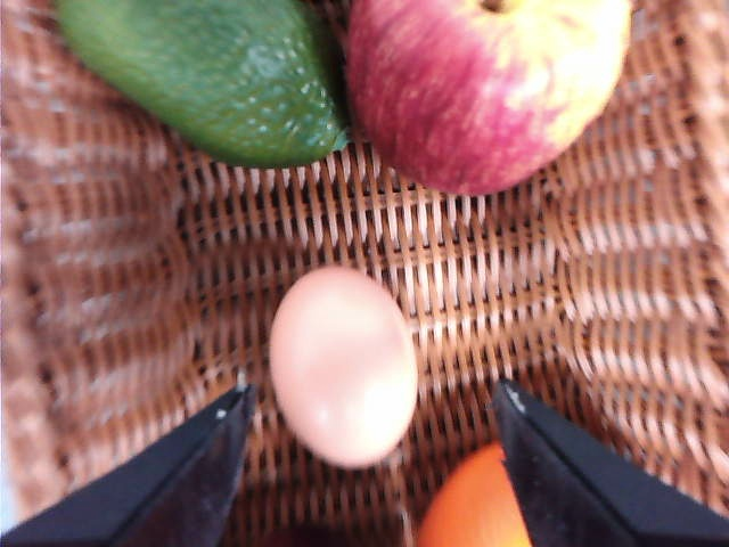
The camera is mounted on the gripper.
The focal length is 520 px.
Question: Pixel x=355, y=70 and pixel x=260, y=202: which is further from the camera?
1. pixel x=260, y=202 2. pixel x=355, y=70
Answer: 1

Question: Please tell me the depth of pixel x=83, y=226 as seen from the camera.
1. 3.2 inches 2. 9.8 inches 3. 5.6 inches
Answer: 3

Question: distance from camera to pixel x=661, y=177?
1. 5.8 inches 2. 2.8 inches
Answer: 1

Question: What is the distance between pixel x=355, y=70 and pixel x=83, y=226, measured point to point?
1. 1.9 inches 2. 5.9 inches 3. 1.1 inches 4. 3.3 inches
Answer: 4

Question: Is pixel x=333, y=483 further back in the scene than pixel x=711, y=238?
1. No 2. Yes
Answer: 2

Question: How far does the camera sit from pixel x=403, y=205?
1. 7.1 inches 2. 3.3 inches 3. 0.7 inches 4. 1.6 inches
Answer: 1

